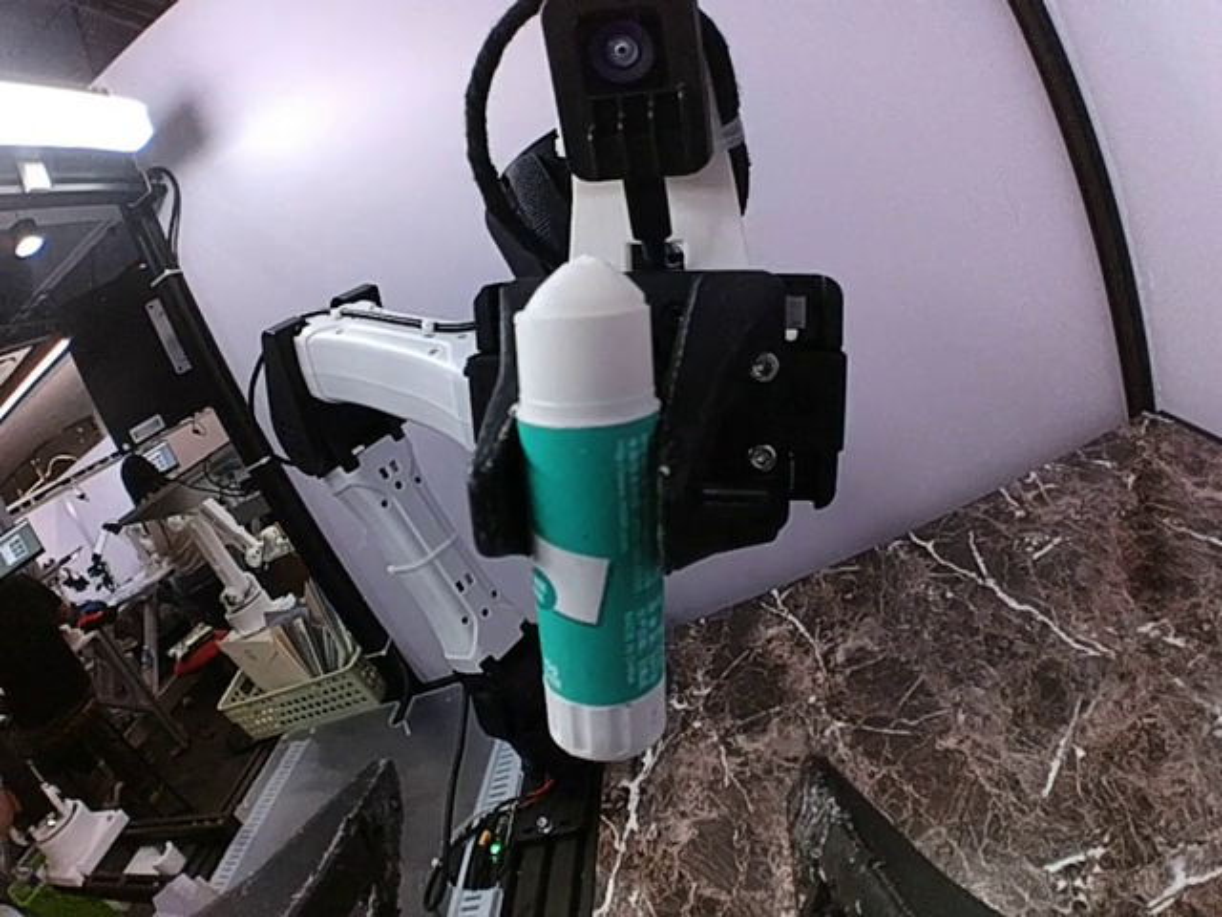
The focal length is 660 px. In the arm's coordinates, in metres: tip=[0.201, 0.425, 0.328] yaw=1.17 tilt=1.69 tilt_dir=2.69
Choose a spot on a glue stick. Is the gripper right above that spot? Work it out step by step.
Glue stick: pixel (590, 554)
Where the gripper would land: below the image
Error right in the image ≈ 0.013 m
Error up in the image ≈ 0.016 m
Image right, in the arm's axes = (cos(yaw), sin(yaw)) = (cos(1.17), sin(1.17)) = (0.390, 0.921)
Image up, in the arm's axes = (-sin(yaw), cos(yaw)) = (-0.921, 0.390)
Move = error right * image right + error up * image up = 0.013 * (0.390, 0.921) + 0.016 * (-0.921, 0.390) = (-0.010, 0.018) m
Target = tip + move = (0.201, 0.425) + (-0.010, 0.018) = (0.191, 0.443) m
Distance to move = sqrt((-0.010)^2 + 0.018^2) = 0.021 m
Lined up (within 0.02 m)? 0.021 >= 0.02, so no
